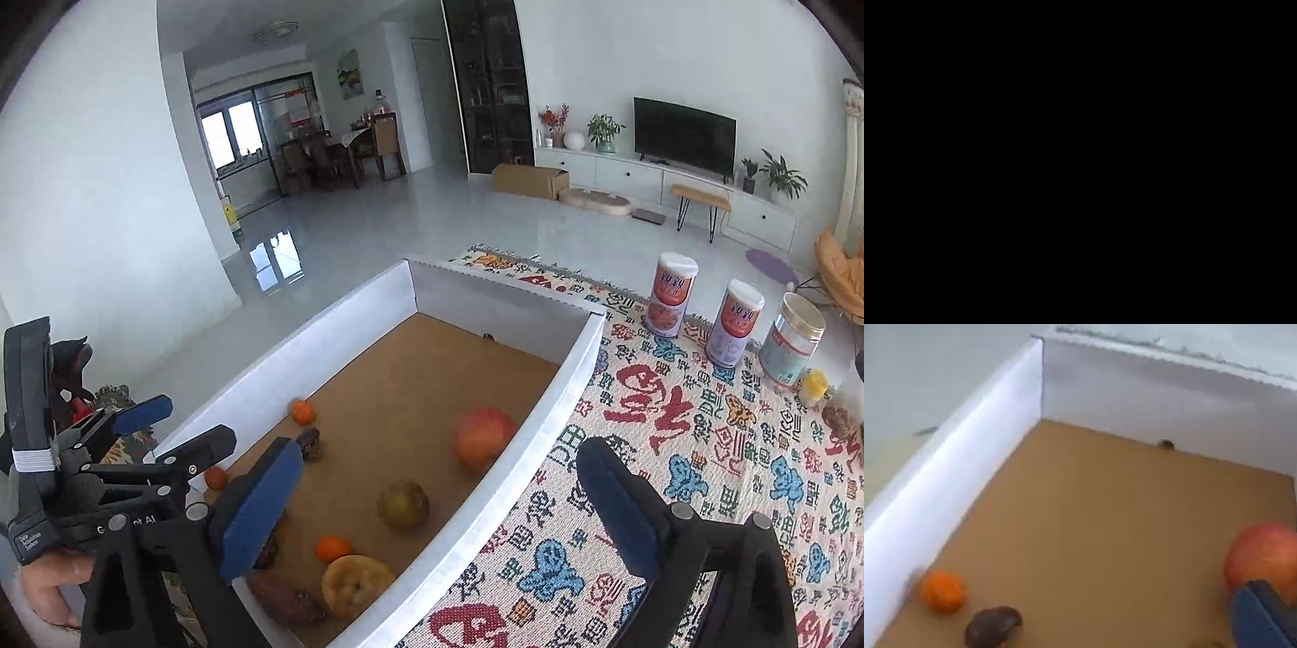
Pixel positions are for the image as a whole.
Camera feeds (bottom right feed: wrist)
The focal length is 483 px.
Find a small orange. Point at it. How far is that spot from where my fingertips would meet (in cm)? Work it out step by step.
Where the fingertips would meet: at (1028, 569), depth ≈ 13.1 cm
Small orange: at (943, 592), depth ≈ 33.3 cm
Forward = object depth - fingertip depth = 33.3 - 13.1 = 20.2 cm
Right of the fingertips ≈ -6.2 cm
Down from the fingertips ≈ 7.3 cm
Straight-line distance = sqrt(forward^2 + right^2 + down^2) = sqrt(20.2^2 + (-6.2)^2 + 7.3^2) = 22.4 cm
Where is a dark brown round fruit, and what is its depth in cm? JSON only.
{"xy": [993, 630], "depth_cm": 30.2}
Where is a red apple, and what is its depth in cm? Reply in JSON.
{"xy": [1268, 561], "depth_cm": 29.9}
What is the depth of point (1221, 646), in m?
0.27
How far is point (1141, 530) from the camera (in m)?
0.41
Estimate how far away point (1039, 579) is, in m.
0.37
